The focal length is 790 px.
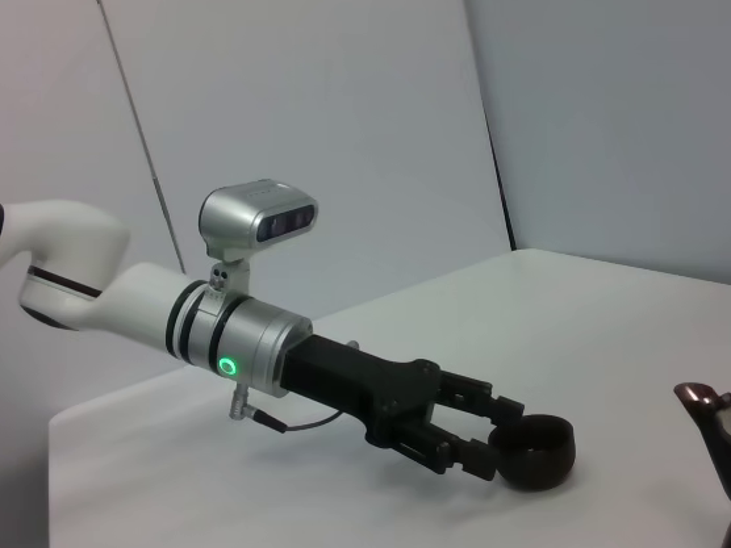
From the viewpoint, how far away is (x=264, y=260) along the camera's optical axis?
908mm

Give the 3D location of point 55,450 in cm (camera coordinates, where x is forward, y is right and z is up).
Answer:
(74.0, -28.5, -16.2)

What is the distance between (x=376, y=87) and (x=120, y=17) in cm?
29.2

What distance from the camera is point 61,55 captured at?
2.604ft

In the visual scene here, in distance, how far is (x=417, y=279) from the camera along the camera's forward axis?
3.244 feet

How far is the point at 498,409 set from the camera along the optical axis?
1.708ft

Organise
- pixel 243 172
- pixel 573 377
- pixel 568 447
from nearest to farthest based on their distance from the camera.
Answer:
pixel 568 447, pixel 573 377, pixel 243 172

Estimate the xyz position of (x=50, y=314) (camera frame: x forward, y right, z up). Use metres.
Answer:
(0.561, -0.221, -0.028)

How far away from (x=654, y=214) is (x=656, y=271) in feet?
0.202

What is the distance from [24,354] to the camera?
823 mm

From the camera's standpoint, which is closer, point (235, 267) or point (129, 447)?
point (235, 267)

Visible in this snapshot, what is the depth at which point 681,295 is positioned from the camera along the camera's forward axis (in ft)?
2.441

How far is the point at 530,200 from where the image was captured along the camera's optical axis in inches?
38.84

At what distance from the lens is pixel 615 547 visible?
42.1 cm

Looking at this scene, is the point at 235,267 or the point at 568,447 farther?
the point at 235,267

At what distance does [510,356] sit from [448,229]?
327mm

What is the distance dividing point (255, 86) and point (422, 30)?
0.713 ft

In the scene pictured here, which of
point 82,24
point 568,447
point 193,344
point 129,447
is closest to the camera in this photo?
point 568,447

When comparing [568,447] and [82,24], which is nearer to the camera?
[568,447]

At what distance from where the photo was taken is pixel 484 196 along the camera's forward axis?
1.012 metres

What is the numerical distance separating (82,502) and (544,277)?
52.9 centimetres

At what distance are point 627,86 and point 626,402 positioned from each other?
0.356m

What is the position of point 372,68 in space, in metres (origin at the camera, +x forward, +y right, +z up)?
(0.925, 0.008, 0.239)
